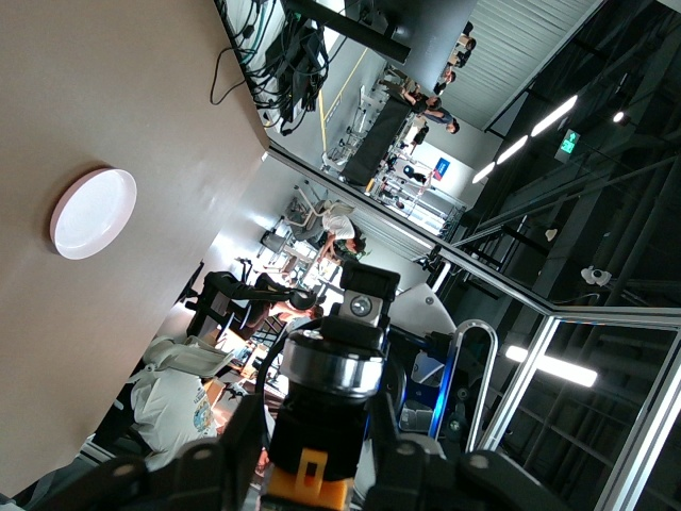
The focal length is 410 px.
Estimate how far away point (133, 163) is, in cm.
80.6
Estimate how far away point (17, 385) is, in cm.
83.7
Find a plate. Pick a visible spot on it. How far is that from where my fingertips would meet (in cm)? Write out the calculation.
Where the fingertips would meet: at (317, 416), depth ≈ 16.4 cm
Plate: at (93, 212), depth ≈ 75.8 cm
Forward = object depth - fingertip depth = 75.8 - 16.4 = 59.4 cm
Right of the fingertips ≈ -45.4 cm
Down from the fingertips ≈ -15.1 cm
Distance = sqrt(forward^2 + right^2 + down^2) = sqrt(59.4^2 + (-45.4)^2 + (-15.1)^2) = 76.3 cm
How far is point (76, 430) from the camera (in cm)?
124.2
